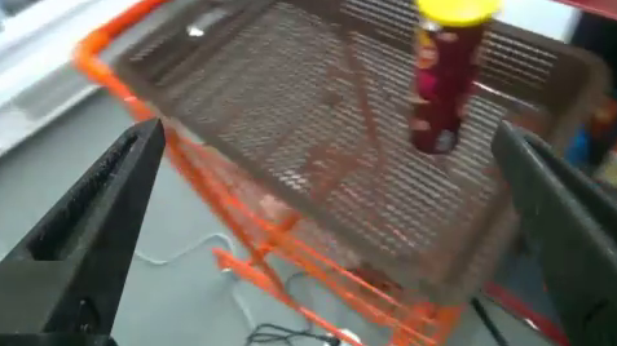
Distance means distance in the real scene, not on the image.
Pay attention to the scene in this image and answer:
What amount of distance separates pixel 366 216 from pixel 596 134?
1.825 feet

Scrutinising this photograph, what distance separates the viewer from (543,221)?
104 millimetres

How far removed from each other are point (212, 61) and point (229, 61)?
2.6 cm

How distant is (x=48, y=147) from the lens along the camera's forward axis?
153.3 centimetres

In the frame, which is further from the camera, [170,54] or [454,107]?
[170,54]

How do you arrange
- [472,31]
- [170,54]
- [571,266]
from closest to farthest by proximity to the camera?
[571,266]
[472,31]
[170,54]

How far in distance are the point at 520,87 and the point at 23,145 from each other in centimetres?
168.5

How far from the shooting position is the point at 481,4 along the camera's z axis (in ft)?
1.173

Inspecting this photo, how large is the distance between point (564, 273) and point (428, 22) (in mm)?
315

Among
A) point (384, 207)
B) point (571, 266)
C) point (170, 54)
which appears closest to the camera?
point (571, 266)

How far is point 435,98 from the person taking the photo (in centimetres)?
44.0

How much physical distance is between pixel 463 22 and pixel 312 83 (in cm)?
28.5

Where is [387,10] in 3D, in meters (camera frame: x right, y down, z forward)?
(0.115, -0.237, 0.611)

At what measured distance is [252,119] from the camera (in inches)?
22.93

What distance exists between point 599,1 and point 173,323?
1.185 m

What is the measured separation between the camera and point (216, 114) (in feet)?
1.944

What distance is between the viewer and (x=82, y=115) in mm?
1582

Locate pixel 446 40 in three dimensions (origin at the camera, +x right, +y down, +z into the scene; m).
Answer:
(0.122, -0.118, 0.374)

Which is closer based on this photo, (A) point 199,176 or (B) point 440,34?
(B) point 440,34

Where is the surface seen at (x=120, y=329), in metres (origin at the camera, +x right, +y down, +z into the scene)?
(-0.535, 0.447, 1.196)

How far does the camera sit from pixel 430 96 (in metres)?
0.438

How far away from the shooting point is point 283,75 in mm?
620
